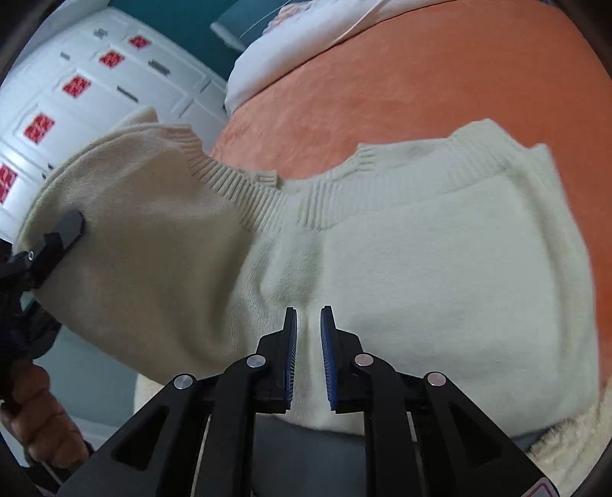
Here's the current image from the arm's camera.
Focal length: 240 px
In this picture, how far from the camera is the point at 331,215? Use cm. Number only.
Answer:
22.3
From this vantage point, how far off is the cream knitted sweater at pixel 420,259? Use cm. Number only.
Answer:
15.4
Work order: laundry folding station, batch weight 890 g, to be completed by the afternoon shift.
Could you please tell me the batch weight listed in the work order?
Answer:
The batch weight listed is 890 g.
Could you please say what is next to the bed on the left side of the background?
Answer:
A white panelled surface with red decorative squares is next to the bed.
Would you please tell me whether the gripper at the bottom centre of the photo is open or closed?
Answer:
It is slightly open, with a gap visible between its two fingertips.
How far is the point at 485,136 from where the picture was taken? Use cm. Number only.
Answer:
14.6
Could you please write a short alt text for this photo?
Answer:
A cream knitted garment is held up by a gripper on the left, with a second gripper in the foreground and an orange-covered bed behind.
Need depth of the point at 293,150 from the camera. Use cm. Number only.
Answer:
38.1
